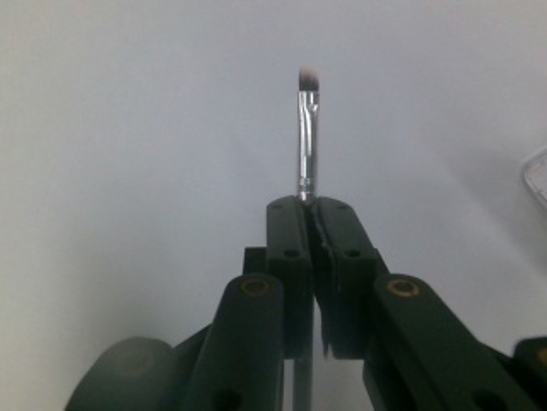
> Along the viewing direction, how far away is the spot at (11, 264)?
Roughly 172 millimeters.
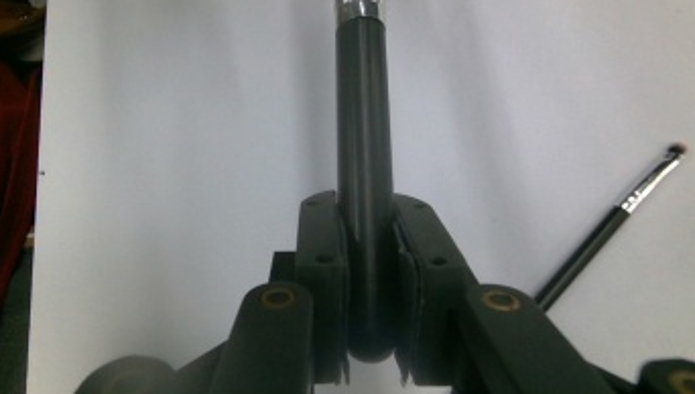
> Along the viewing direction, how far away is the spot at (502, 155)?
Roughly 171 millimeters.
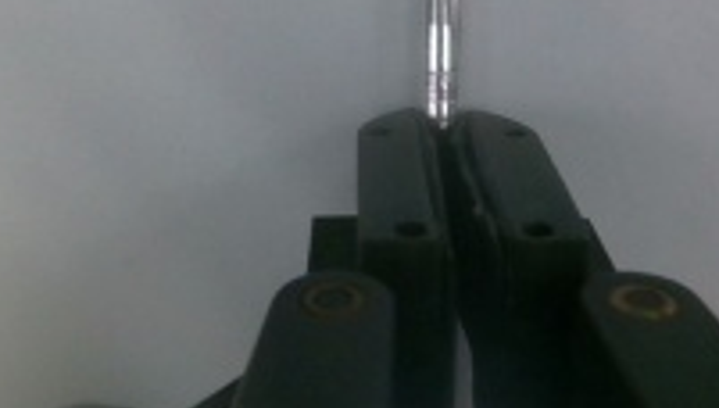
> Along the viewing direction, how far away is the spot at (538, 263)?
Roughly 73 millimeters.
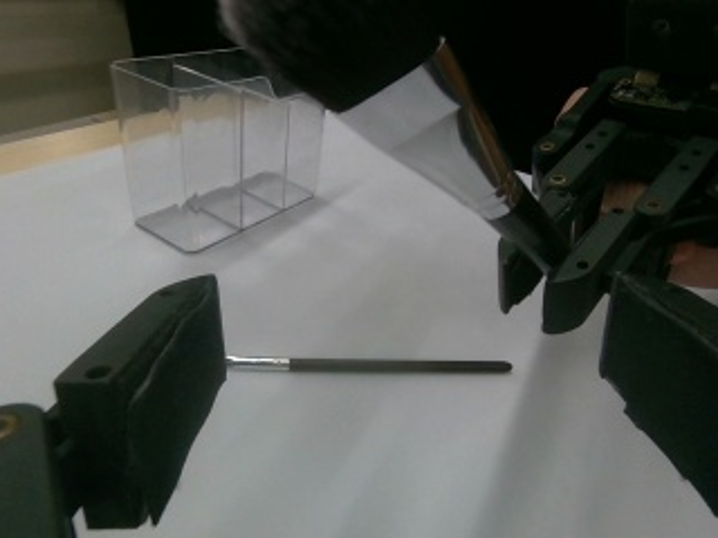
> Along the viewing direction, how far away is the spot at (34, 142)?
Roughly 446 millimeters.
